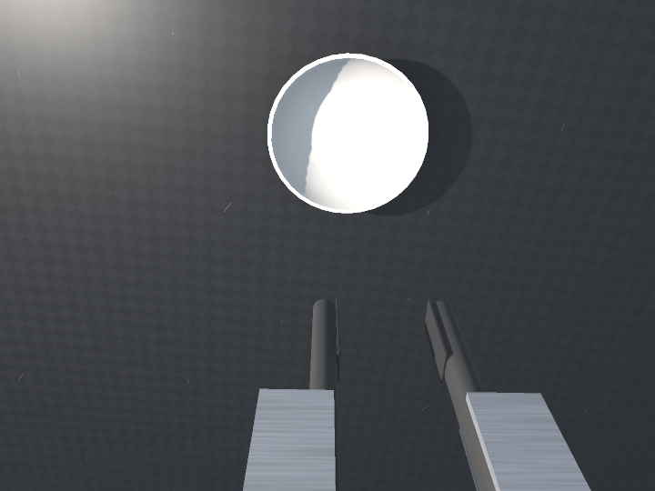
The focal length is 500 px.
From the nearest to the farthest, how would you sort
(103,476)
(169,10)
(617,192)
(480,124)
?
1. (169,10)
2. (480,124)
3. (617,192)
4. (103,476)

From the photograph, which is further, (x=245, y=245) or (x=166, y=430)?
(x=166, y=430)

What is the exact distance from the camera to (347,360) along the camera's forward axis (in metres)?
0.519

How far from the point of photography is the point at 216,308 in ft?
1.608

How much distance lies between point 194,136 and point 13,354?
1.031ft

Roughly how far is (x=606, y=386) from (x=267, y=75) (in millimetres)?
471

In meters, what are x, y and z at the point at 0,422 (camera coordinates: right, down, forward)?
(-0.369, 0.200, 0.561)

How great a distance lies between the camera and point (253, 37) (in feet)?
1.240

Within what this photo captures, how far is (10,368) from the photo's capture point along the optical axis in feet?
1.725

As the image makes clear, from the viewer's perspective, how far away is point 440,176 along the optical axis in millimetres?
427

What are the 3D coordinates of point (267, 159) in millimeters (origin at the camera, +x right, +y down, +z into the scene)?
(-50, -73, 421)

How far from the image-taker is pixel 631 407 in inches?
21.53

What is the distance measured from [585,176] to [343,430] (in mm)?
364

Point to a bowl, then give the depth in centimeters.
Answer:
(347, 133), 40.7 centimeters

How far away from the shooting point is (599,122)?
0.406m

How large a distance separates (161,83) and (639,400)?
0.576 m

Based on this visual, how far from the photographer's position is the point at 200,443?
22.62 inches

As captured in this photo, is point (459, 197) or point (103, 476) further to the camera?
point (103, 476)
